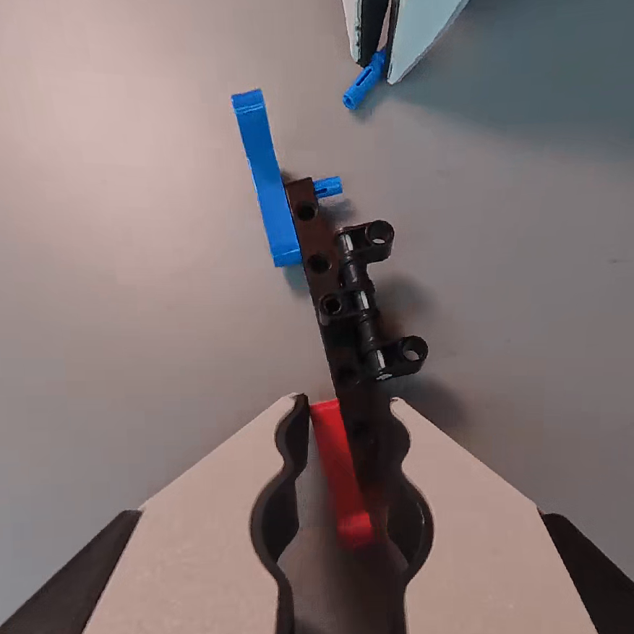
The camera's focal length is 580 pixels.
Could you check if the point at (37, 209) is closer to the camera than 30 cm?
Yep
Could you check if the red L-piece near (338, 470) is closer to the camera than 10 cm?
Nope
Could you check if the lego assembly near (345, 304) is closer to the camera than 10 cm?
Nope
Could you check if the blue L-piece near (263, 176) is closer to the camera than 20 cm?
Yep
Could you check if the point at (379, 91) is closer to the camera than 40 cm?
Yep
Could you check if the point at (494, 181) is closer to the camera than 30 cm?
Yep
